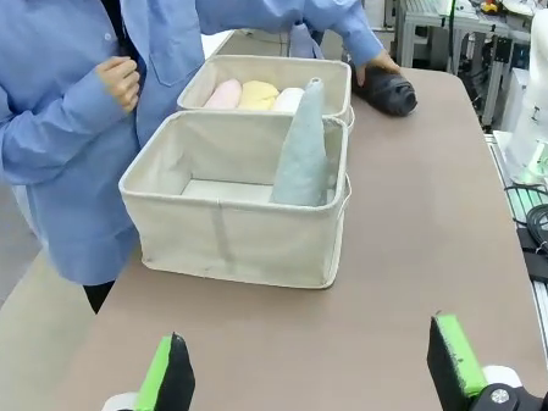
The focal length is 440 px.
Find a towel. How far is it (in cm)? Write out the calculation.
Pixel: (259, 95)
Edge pixels: (242, 94), (275, 98)
Apparent span = sqrt((275 - 242)^2 + (98 - 94)^2) = 33 px
Real span ≈ 6.7 cm
Depth = focal length * real span / apparent span = 440 * 6.7 / 33 = 89.3 cm
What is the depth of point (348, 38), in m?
0.923
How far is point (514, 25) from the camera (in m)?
2.076
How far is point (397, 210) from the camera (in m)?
0.695
